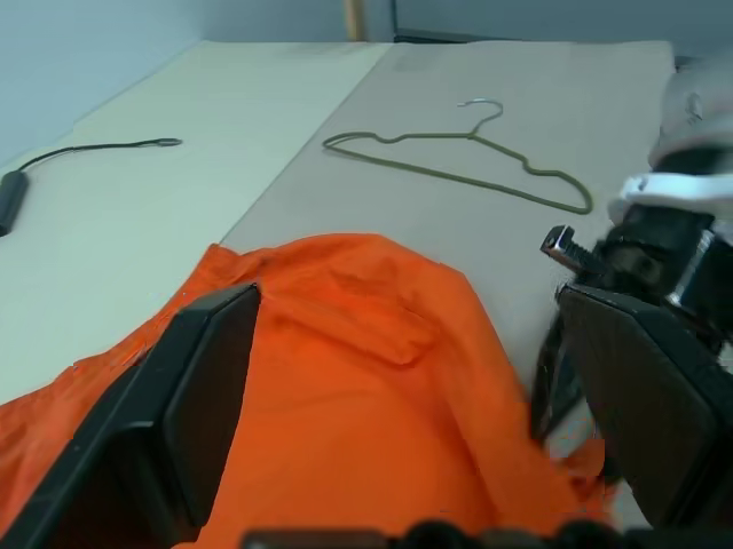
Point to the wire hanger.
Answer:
[458,174]

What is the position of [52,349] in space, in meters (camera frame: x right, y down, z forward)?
(-0.236, 0.057, 0.336)

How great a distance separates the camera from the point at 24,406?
0.955 feet

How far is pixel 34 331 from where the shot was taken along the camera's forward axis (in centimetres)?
35.3

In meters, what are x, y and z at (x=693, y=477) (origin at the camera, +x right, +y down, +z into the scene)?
(0.048, 0.030, 0.064)

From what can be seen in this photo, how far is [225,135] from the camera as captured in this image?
1.828 ft

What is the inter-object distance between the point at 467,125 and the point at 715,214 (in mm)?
343

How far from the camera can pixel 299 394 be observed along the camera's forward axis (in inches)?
10.37

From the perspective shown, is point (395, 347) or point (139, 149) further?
point (139, 149)

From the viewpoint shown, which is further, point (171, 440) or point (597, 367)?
point (597, 367)

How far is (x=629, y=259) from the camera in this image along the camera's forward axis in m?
0.19

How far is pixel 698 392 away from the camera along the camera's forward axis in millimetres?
64

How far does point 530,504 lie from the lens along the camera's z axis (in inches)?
8.08

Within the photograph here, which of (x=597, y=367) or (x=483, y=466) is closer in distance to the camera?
(x=597, y=367)

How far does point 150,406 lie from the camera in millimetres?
62

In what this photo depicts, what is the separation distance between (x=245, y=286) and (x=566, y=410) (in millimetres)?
176

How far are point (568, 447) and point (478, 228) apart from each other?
7.69 inches

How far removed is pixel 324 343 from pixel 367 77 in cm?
46.8
